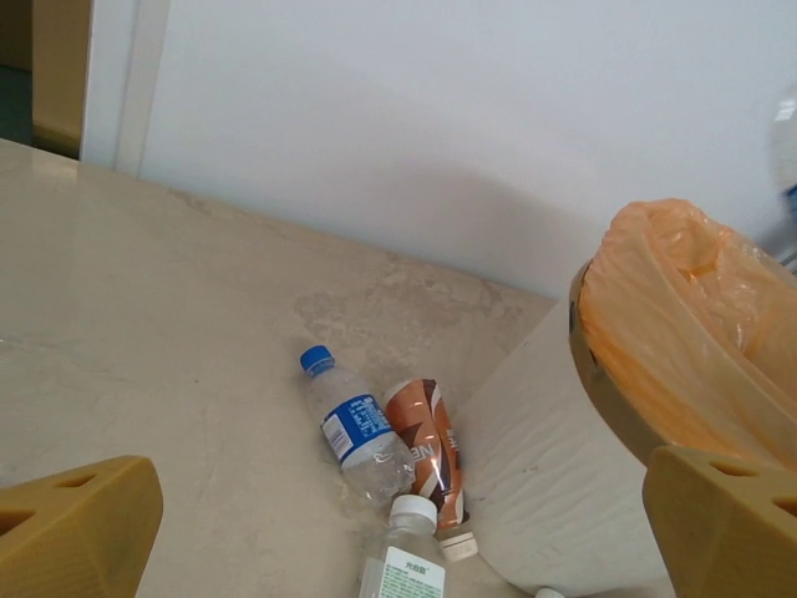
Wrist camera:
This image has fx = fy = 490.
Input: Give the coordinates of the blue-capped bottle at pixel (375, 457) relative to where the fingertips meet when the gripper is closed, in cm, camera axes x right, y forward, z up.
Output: (-1.6, 31.7, -10.3)
